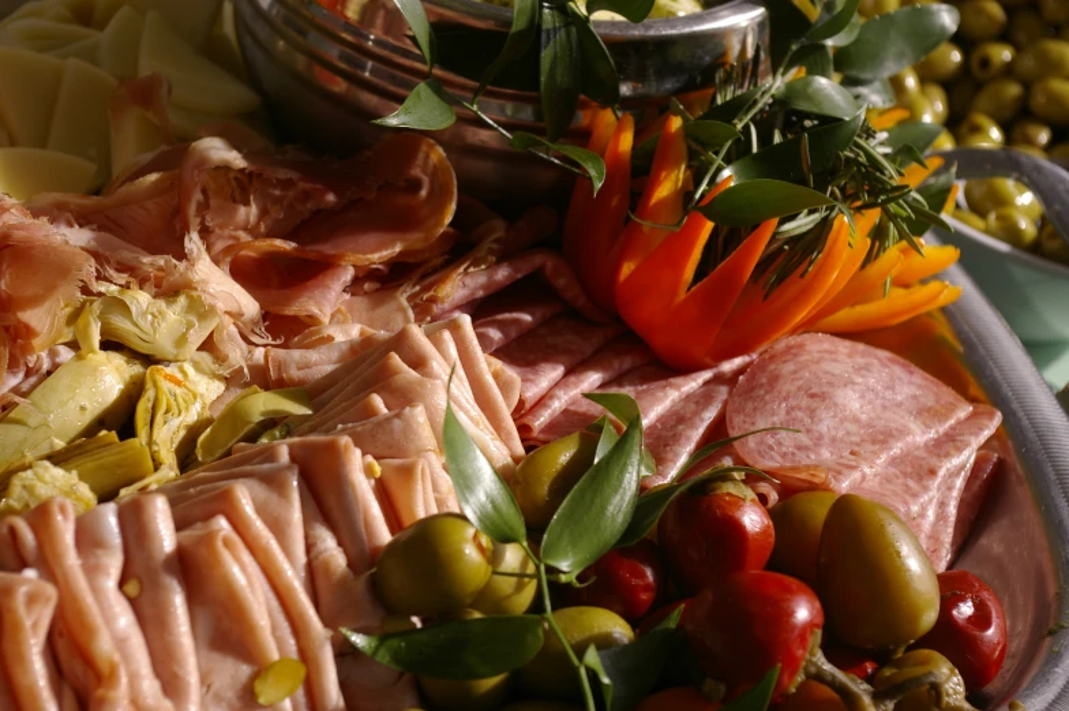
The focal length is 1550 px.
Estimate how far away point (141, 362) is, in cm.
46.3
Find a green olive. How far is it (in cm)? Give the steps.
Pixel: (874, 576)
Opposite edges: (844, 494), (900, 644)
Size in the image = sqrt((900 - 844)**2 + (644 - 494)**2) = 160 px
Physical size ~ 4.1 cm
Distance = focal length * physical size / size in the image = 1550 * 4.1 / 160 = 39.7 cm
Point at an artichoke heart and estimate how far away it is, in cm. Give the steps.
Pixel: (147, 322)
Opposite edges: (78, 321), (216, 324)
Size in the image = sqrt((216 - 78)**2 + (324 - 321)**2) = 138 px
Physical size ~ 4.1 cm
Distance = focal length * physical size / size in the image = 1550 * 4.1 / 138 = 46.1 cm
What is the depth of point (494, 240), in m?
0.532
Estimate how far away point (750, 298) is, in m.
0.516
